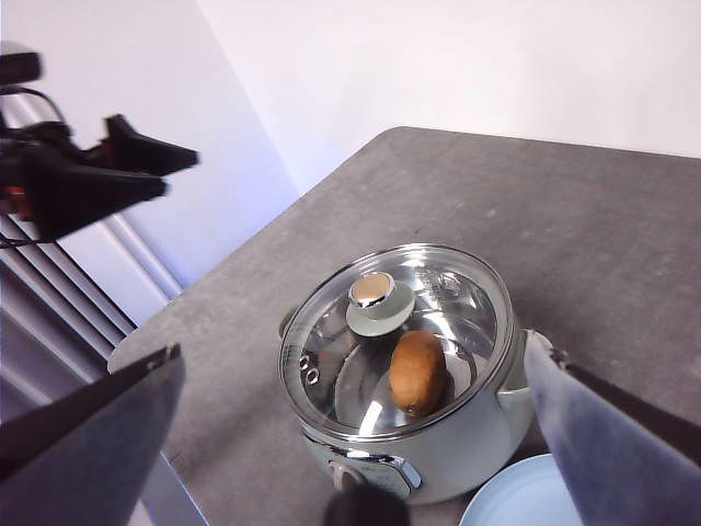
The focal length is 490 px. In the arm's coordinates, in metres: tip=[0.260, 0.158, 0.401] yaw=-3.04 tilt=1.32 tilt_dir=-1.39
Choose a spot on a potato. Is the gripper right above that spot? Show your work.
Potato: at (417, 366)
Going straight down, the gripper lands: below the picture
Offset right in the picture ~ -0.021 m
Offset up in the picture ~ 0.234 m
Picture right, in the arm's axes = (cos(yaw), sin(yaw)) = (cos(-3.04), sin(-3.04)) = (-0.995, -0.101)
Picture up, in the arm's axes = (-sin(yaw), cos(yaw)) = (0.101, -0.995)
Move = offset right * picture right + offset up * picture up = -0.021 * (-0.995, -0.101) + 0.234 * (0.101, -0.995) = (0.045, -0.231) m
New position = tip + move = (0.260, 0.158) + (0.045, -0.231) = (0.305, -0.073) m
Length of the move = sqrt(0.045**2 + (-0.231)**2) = 0.235 m
Lined up (within 0.02 m)? 0.235 >= 0.02, so no
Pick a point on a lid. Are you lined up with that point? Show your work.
Lid: at (434, 289)
Going straight down, the gripper lands: below the picture
Offset right in the picture ~ 0.008 m
Offset up in the picture ~ 0.340 m
Picture right, in the arm's axes = (cos(yaw), sin(yaw)) = (cos(-3.04), sin(-3.04)) = (-0.995, -0.101)
Picture up, in the arm's axes = (-sin(yaw), cos(yaw)) = (0.101, -0.995)
Move = offset right * picture right + offset up * picture up = 0.008 * (-0.995, -0.101) + 0.340 * (0.101, -0.995) = (0.026, -0.339) m
New position = tip + move = (0.260, 0.158) + (0.026, -0.339) = (0.286, -0.181) m
Length of the move = sqrt(0.026**2 + (-0.339)**2) = 0.340 m
Lined up (within 0.02 m)? 0.340 >= 0.02, so no
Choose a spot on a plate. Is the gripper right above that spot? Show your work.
Plate: at (524, 495)
Going straight down, the gripper lands: below the picture
Offset right in the picture ~ 0.047 m
Offset up in the picture ~ 0.147 m
Picture right, in the arm's axes = (cos(yaw), sin(yaw)) = (cos(-3.04), sin(-3.04)) = (-0.995, -0.101)
Picture up, in the arm's axes = (-sin(yaw), cos(yaw)) = (0.101, -0.995)
Move = offset right * picture right + offset up * picture up = 0.047 * (-0.995, -0.101) + 0.147 * (0.101, -0.995) = (-0.032, -0.151) m
New position = tip + move = (0.260, 0.158) + (-0.032, -0.151) = (0.228, 0.007) m
Length of the move = sqrt((-0.032)**2 + (-0.151)**2) = 0.154 m
Lined up (within 0.02 m)? 0.154 >= 0.02, so no
